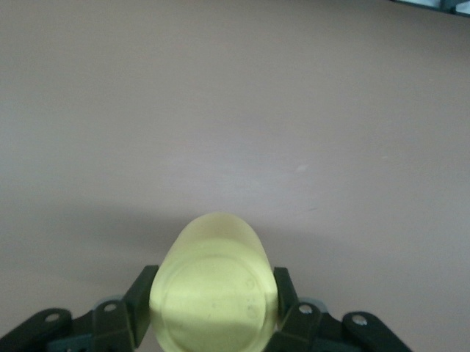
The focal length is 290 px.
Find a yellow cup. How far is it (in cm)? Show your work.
Location: (213, 303)
Edges: (153, 282), (275, 282)
Size in the image = 275 − 153 = 122 px
Physical size ≈ 5.3 cm
Distance = focal length × physical size ÷ size in the image = 290 × 5.3 ÷ 122 = 12.6 cm
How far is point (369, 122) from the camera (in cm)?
30.7
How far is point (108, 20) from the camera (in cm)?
30.7
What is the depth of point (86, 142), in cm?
29.3
